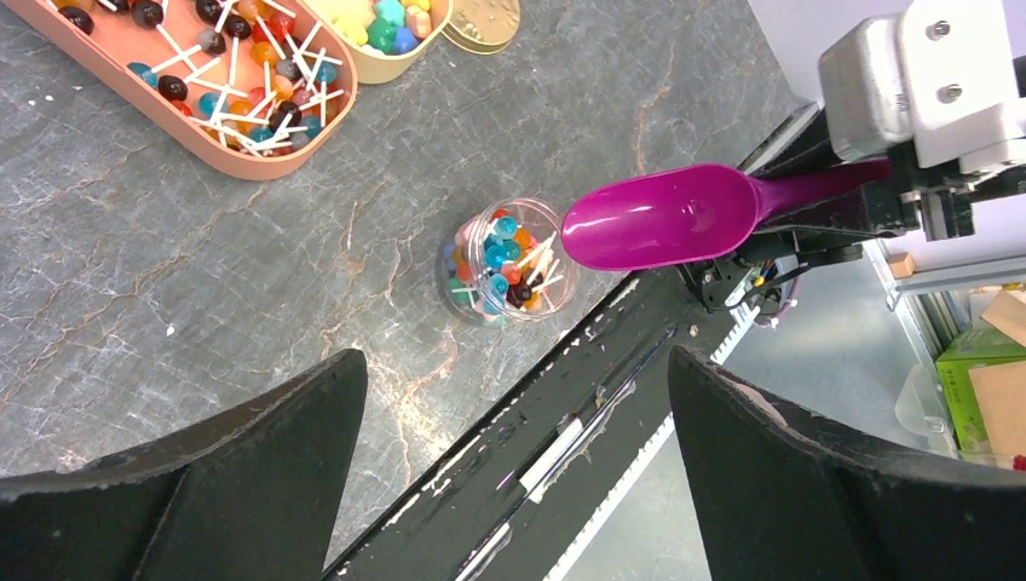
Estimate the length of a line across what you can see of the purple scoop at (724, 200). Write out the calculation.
Real size ~ 5.2 cm
Edges: (718, 165), (734, 248)
Size in the image = sqrt((734 - 718)**2 + (248 - 165)**2) = 85 px
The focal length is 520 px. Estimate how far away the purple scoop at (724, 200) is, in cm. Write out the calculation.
Distance = focal length * real size / size in the image = 520 * 5.2 / 85 = 31.8 cm
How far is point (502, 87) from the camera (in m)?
0.43
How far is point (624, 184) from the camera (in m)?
0.33
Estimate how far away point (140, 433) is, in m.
0.27
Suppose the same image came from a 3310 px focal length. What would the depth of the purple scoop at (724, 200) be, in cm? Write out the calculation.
Distance = focal length * real size / size in the image = 3310 * 5.2 / 85 = 202.5 cm
